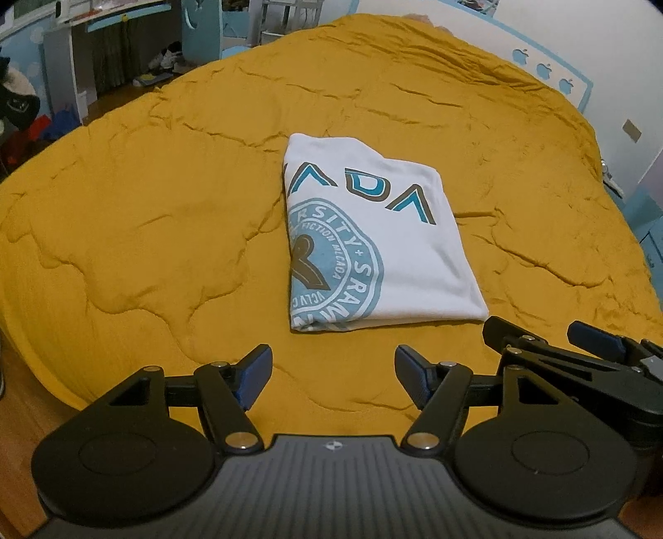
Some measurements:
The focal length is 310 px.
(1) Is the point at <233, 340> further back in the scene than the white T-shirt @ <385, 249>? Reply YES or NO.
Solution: NO
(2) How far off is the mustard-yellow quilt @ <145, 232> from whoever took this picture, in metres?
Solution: 0.288 m
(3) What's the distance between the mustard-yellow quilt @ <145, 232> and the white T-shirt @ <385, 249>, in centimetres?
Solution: 26.5 cm
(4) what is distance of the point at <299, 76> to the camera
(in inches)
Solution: 26.3 in
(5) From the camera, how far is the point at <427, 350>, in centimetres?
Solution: 28.9 cm
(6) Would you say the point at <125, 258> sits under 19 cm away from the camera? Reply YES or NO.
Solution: NO
